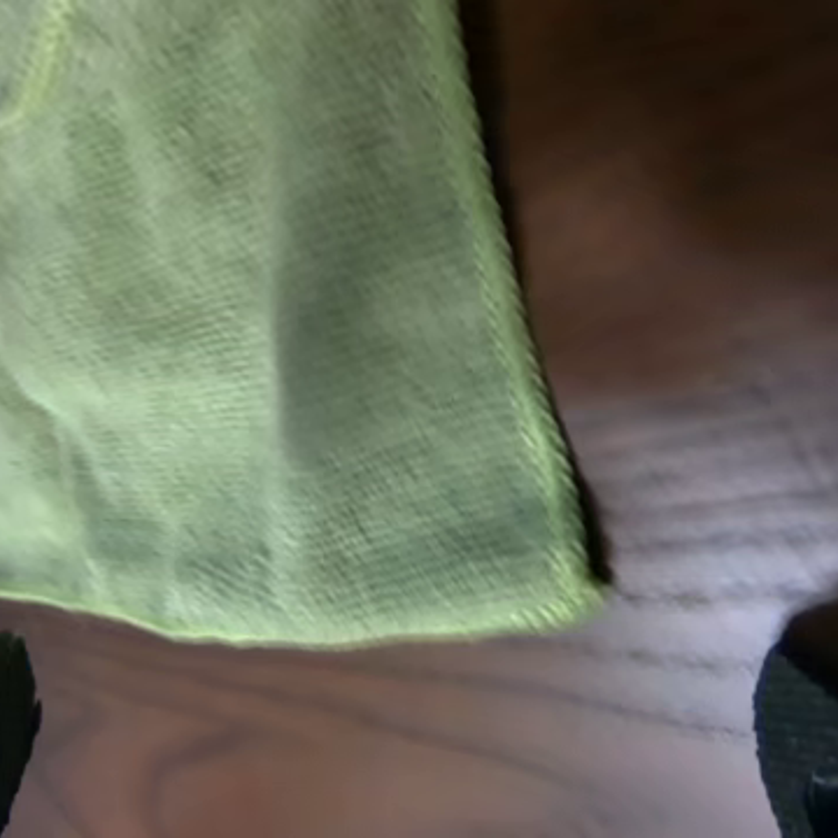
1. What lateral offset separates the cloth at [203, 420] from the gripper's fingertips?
Roughly 3.8 cm to the left for the cloth at [203, 420].
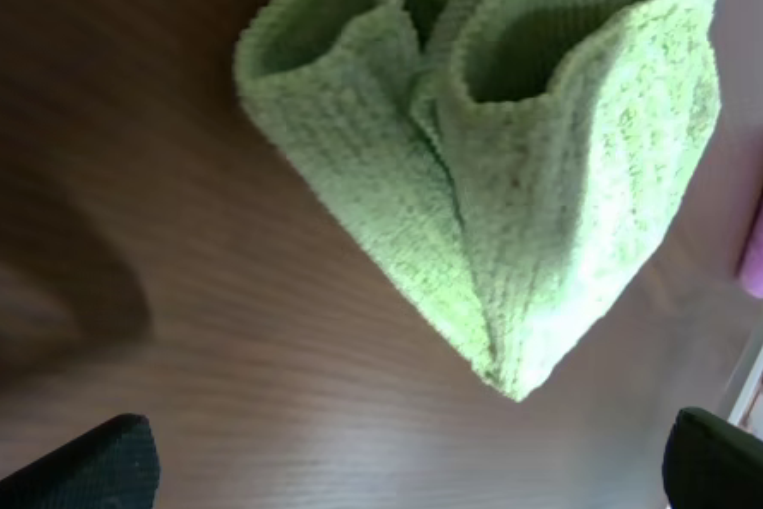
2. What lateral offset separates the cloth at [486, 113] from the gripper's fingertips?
Roughly 1.6 cm to the right for the cloth at [486, 113].
